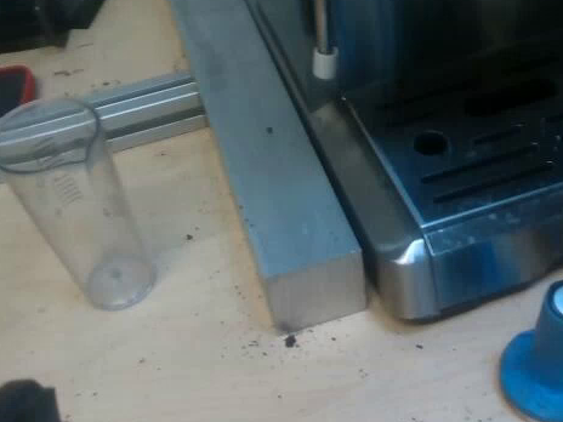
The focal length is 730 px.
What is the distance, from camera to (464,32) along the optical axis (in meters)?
0.424

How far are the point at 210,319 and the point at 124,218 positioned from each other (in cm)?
7.2

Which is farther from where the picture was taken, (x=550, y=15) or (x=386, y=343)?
(x=550, y=15)

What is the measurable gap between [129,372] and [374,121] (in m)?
0.189

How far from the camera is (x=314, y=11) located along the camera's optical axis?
0.387 metres

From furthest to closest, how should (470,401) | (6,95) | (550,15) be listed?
(6,95)
(550,15)
(470,401)

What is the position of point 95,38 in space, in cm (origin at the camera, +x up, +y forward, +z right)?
(13.6, 60.0, -14.6)

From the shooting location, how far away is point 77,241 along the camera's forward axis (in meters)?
0.372

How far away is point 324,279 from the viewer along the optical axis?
0.364 meters

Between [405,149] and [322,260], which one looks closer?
[322,260]

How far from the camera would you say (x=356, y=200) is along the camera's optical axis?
0.379 metres

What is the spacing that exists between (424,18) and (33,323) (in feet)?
0.902

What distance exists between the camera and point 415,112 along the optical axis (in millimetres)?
411

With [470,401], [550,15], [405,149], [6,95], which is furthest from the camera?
[6,95]

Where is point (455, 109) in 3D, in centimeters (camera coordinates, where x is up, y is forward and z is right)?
(5.6, 40.9, 9.7)

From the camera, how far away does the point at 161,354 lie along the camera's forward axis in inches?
15.38

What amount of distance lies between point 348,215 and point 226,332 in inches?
3.61

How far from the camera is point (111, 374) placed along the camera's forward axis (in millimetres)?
386

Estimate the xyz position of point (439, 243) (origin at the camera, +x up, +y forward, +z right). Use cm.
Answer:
(-1.5, 34.9, 7.6)

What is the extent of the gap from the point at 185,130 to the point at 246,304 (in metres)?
0.159

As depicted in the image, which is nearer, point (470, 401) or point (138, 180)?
point (470, 401)

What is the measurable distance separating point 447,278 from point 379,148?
8.2 centimetres

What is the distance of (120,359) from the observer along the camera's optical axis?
392 millimetres
